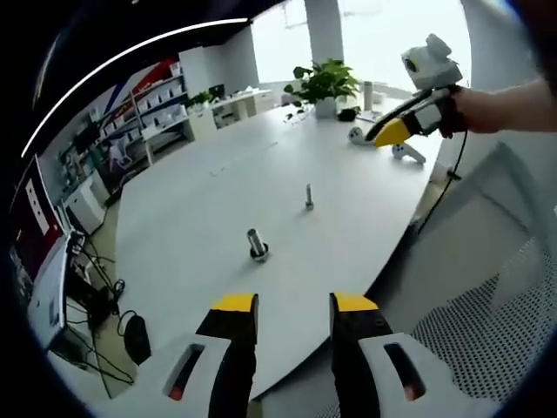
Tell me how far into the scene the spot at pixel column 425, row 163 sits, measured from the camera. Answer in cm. 51.1 cm.
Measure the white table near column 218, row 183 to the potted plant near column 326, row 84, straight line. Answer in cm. 74.4 cm.
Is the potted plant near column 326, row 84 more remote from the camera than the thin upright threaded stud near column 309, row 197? Yep.
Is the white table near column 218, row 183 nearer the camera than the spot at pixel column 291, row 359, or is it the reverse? The spot at pixel column 291, row 359.
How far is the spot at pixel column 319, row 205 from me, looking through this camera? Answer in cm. 41.3 cm.
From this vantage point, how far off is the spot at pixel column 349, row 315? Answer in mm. 80 mm.
